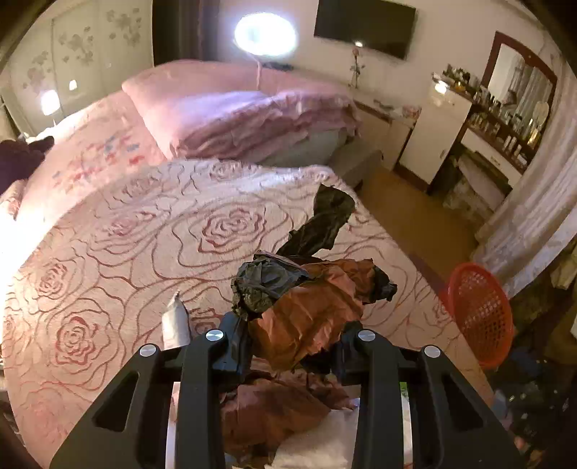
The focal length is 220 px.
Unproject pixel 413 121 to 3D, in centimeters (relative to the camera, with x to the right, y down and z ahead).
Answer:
(82.0, -78.3, 113.8)

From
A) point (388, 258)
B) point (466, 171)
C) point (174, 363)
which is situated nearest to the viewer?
point (174, 363)

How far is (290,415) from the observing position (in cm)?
9.4

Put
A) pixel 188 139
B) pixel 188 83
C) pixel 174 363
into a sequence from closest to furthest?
pixel 174 363
pixel 188 139
pixel 188 83

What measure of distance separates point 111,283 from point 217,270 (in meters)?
0.124

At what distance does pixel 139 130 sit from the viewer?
0.647 meters

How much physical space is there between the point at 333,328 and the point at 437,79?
1511 millimetres

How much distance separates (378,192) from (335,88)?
699 millimetres

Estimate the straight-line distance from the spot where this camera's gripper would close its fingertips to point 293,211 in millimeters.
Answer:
157

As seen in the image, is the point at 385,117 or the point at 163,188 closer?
the point at 163,188

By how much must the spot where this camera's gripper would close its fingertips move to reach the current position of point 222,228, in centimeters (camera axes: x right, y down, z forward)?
(-7.3, -4.8, 11.1)

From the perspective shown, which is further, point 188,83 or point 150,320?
point 188,83

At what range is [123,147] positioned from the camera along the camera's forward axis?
0.578 meters

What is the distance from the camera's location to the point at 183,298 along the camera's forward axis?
186mm

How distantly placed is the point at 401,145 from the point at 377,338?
5.144 ft

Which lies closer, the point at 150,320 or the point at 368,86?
the point at 150,320

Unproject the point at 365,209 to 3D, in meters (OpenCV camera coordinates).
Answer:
(0.106, -0.042, 0.292)

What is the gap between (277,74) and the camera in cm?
94.2

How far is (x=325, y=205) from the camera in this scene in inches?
4.83

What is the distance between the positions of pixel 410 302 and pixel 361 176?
959 millimetres

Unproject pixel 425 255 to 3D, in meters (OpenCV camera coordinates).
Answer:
(0.722, 0.078, 1.011)

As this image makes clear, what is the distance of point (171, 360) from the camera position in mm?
68

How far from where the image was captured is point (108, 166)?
0.508 meters

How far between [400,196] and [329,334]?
143.5 centimetres

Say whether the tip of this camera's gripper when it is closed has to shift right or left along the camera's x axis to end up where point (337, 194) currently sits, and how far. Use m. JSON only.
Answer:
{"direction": "right", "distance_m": 0.028}

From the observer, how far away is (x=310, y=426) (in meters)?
0.097

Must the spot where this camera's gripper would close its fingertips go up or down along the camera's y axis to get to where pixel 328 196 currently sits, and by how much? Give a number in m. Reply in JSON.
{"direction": "up", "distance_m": 0.059}
